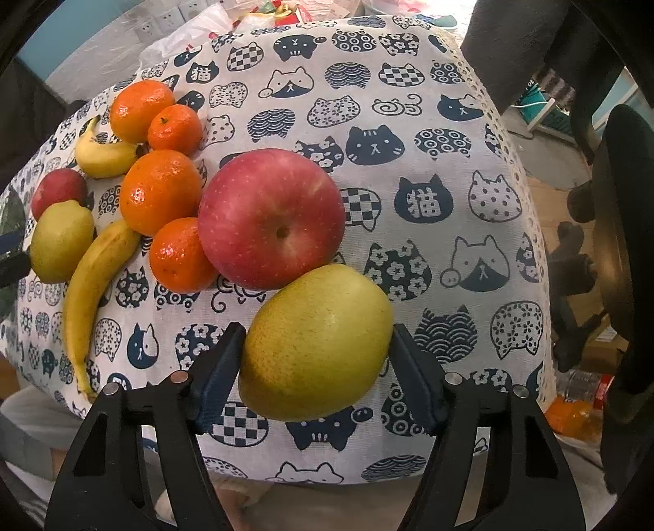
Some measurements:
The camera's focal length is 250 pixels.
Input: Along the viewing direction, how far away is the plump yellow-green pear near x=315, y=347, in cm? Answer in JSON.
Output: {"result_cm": 9}
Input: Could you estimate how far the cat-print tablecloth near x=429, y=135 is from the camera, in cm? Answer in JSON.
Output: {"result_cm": 15}
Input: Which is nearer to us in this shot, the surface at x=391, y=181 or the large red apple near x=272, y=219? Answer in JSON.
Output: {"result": "large red apple near x=272, y=219"}
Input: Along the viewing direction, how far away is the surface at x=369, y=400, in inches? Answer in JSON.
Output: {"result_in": 5}
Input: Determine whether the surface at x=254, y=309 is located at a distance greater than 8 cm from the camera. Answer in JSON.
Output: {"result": true}
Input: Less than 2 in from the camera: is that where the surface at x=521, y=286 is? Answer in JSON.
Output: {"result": false}
